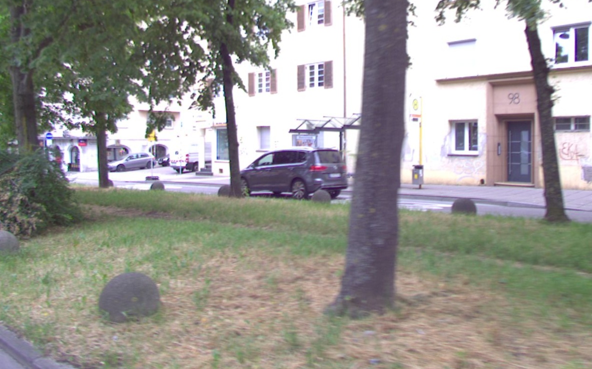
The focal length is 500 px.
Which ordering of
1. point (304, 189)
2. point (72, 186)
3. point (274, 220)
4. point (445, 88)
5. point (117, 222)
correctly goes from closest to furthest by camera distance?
1. point (274, 220)
2. point (117, 222)
3. point (72, 186)
4. point (304, 189)
5. point (445, 88)

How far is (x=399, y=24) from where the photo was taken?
3648mm

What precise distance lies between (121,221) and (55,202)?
1110mm

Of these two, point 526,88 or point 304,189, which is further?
point 526,88

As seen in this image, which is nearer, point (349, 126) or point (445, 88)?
point (445, 88)

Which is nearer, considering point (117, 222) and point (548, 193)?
point (548, 193)

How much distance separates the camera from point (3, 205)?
8500mm

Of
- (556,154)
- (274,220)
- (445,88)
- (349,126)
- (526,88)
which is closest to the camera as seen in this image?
(556,154)

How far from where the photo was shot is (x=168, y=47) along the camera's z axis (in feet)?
34.5

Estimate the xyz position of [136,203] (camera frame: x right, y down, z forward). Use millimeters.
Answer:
(-3778, 423, 12394)

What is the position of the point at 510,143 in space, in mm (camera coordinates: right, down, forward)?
(8165, -1521, 18342)

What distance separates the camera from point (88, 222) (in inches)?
382

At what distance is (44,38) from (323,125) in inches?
478

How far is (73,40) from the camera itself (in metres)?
9.73

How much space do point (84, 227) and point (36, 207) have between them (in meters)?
0.81

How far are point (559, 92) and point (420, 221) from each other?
3079mm

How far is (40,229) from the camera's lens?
8744 mm

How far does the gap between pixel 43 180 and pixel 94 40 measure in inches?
104

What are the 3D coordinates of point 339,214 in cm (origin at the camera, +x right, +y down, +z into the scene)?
(80, 51, 893)

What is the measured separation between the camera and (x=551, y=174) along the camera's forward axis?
7474 mm

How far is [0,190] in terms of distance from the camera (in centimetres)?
866

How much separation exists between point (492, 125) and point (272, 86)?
12.5 m

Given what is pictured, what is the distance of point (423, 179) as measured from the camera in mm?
18120
